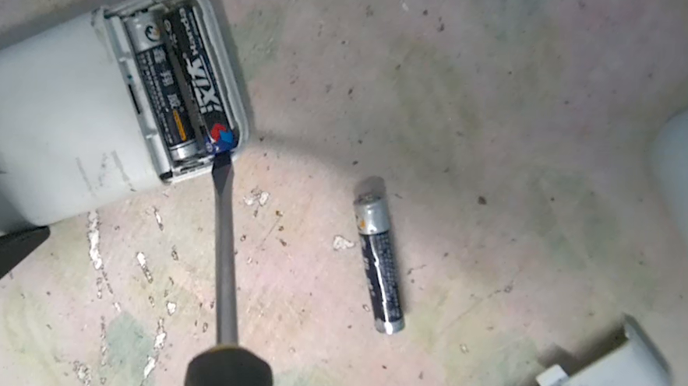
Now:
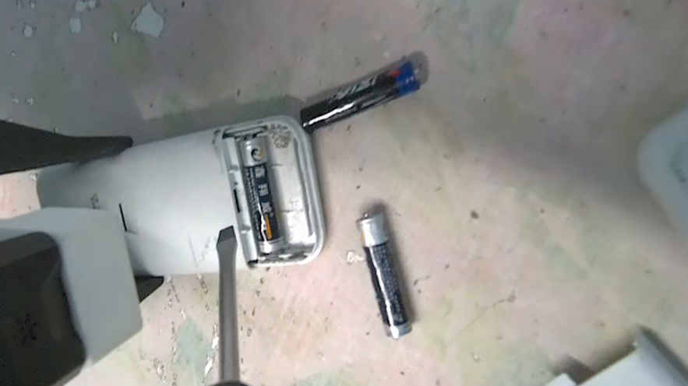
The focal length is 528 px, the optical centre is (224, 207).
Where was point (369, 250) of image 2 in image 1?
[368, 238]
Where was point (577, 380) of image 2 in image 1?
[569, 372]
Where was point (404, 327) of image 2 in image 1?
[399, 322]
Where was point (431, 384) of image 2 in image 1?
[413, 376]
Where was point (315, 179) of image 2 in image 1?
moved
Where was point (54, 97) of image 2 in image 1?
out of view
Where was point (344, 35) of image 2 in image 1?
out of view
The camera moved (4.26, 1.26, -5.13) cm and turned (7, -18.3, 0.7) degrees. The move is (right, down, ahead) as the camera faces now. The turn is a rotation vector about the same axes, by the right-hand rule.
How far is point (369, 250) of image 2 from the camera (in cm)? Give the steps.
Match in image 1: (368, 238)
Lens distortion: small
Corrected for the turn = (368, 238) rotated by (-7, 18.3, -0.7) degrees = (580, 311)
Parallax in x = 580 − 369 = 211 px
Pixels from centre = 580 − 224 = 356 px
Depth = (focal length × move right − pixels from centre × move ahead) / parallax = (528 × 4.26 − 356 × (-5.13)) / 211 = (2249.28 − (-1826.28)) / 211 = 4075.56 / 211 = 19.3 cm
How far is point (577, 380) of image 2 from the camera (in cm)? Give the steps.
Match in image 1: (569, 372)
Lens distortion: small, but non-square pixels can throw off triangulation
Depth by eye ≈ 17.6 cm
